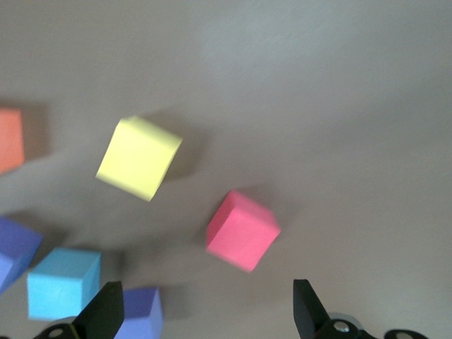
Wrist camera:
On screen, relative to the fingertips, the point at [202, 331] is lower.
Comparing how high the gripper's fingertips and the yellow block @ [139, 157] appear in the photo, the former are lower.
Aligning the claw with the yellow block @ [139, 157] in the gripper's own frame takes 77 mm left and 68 mm up.
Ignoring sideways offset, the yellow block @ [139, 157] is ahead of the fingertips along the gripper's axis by 137 mm.
